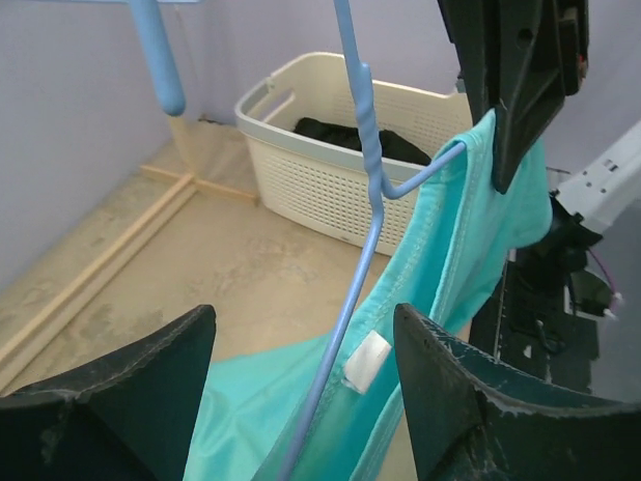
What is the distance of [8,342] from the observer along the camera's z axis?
0.528 meters

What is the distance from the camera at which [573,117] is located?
2.302ft

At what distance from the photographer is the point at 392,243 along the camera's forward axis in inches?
24.34

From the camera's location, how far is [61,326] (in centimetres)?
58.2

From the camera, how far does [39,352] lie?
0.560m

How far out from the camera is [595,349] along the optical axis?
0.518 m

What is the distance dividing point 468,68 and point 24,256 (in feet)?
2.409

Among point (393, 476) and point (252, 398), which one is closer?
point (393, 476)

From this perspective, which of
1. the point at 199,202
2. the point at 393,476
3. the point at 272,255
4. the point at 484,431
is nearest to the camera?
the point at 484,431

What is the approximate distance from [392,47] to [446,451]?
0.768m

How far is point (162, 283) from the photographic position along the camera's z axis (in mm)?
637

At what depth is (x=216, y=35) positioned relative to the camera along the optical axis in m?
0.862

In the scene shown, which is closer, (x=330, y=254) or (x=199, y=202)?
(x=330, y=254)

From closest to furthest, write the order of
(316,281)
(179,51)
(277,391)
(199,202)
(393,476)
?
(393,476), (277,391), (316,281), (199,202), (179,51)

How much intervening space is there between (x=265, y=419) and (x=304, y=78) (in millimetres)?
583

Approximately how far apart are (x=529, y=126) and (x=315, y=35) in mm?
647

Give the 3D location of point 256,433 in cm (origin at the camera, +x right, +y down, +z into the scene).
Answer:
(-7.3, 22.2, 45.8)

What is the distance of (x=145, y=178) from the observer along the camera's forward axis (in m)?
0.827

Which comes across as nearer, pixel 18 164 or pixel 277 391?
pixel 277 391

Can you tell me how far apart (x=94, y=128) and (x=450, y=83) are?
65.6cm

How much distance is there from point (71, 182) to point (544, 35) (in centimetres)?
75.6

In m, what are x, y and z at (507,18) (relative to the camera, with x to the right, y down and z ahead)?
(0.097, -0.115, 0.207)

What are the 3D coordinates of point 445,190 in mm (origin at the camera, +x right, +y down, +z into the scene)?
(65, -26, 208)
